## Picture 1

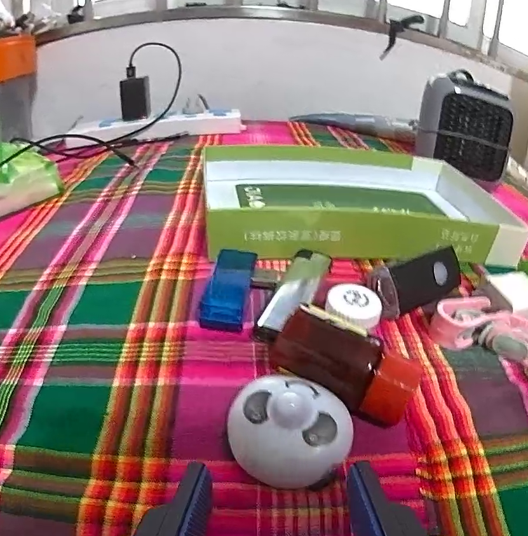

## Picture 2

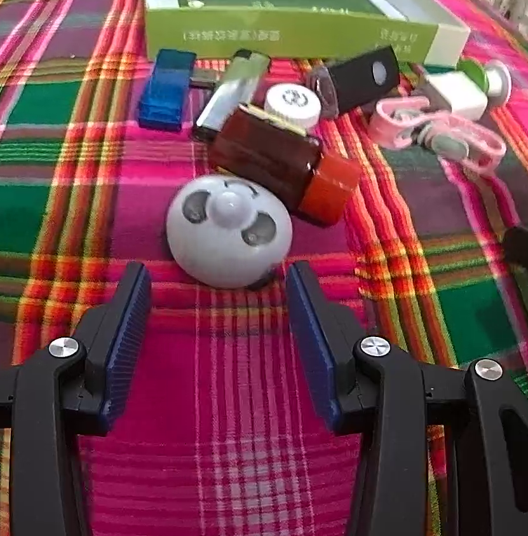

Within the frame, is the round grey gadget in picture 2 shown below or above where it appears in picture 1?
Above.
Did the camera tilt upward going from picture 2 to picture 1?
Yes.
